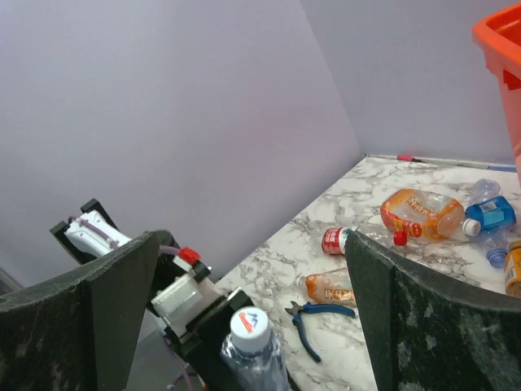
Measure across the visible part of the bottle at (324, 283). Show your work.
Physical size ~ 6.1 cm
Endpoints: (322, 273), (328, 303)
Size in pixels = sqrt((328 - 322)**2 + (303 - 273)**2) = 31 px
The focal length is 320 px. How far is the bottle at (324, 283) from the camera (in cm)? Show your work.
Depth = focal length * physical size / size in pixels = 320 * 6.1 / 31 = 63.0 cm
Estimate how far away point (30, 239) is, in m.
0.722
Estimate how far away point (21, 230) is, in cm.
71.0
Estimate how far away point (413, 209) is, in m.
0.698
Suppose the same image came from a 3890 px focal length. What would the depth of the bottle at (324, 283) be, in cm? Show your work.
Depth = focal length * physical size / size in pixels = 3890 * 6.1 / 31 = 765.5 cm
